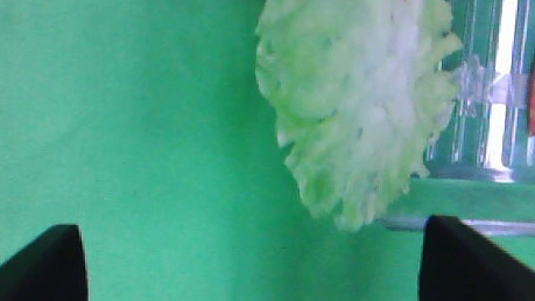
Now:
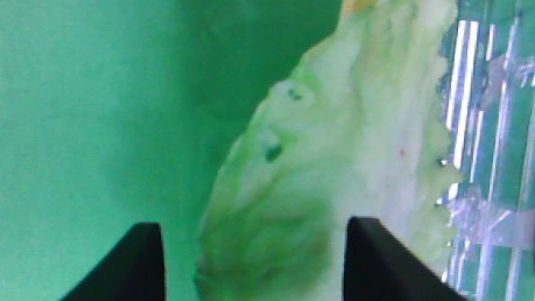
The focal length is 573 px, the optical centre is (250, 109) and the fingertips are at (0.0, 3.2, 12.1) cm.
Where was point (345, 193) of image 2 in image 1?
[361, 20]
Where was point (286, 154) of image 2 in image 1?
out of view
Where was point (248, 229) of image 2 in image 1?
[292, 32]
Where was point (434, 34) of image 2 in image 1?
out of view
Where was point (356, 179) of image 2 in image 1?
[368, 9]
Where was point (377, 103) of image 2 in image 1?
out of view
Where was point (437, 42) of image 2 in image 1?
out of view
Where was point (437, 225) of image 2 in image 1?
[441, 82]
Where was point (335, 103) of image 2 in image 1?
out of view
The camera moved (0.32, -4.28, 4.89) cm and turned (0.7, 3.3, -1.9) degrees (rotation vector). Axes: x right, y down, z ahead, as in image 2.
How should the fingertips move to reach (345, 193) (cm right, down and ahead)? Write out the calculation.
Same point in image 1: (361, 20)
Lens distortion: small
With the camera's turn undone = (361, 20) rotated by (-0.7, -3.3, 1.9) degrees = (330, 31)
Shift in y = 31 - 193 = -162 px
Pixels from centre = 31 - 109 = -78 px
Depth = (focal length × move down - pixels from centre × move ahead) / shift = (573 × (-4.28) - (-78) × 4.89) / (-162) = (-2452.44 - (-381.42)) / (-162) = -2071.02 / (-162) = 12.8 cm
Right of the camera = (x - centre x) × depth / focal length = (345 - 250) × 12.8 / 573 = 2.1 cm
Down from the camera = (y - centre y) × depth / focal length = (193 - 109) × 12.8 / 573 = 1.9 cm
From the fingertips = (right, down, depth) - fingertips = (2.1, 1.9, 12.8) - (0.0, 3.2, 12.1) = (2.1, -1.3, 0.7) cm
Is that point where the fingertips would close? maybe
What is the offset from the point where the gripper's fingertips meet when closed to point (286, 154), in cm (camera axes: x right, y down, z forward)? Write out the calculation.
Same point in image 1: out of view, so can't triangulate
Depth ≈ 11.3 cm
Right of the camera = (x - centre x) × depth / focal length = (286 - 250) × 11.3 / 573 = 0.7 cm
Down from the camera = (y - centre y) × depth / focal length = (154 - 109) × 11.3 / 573 = 0.9 cm
From the fingertips = (right, down, depth) - fingertips = (0.7, 0.9, 11.3) - (0.0, 3.2, 12.1) = (0.7, -2.3, -0.8) cm
Is that point where the fingertips would close? no
